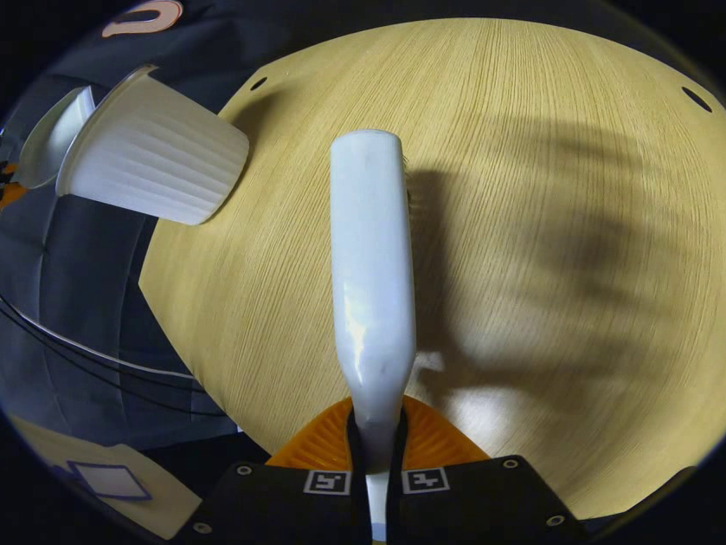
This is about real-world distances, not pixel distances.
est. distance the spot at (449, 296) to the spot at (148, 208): 32.7 centimetres
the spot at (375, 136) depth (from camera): 10.7 centimetres
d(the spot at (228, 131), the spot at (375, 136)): 26.8 centimetres
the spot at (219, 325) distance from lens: 26.5 centimetres
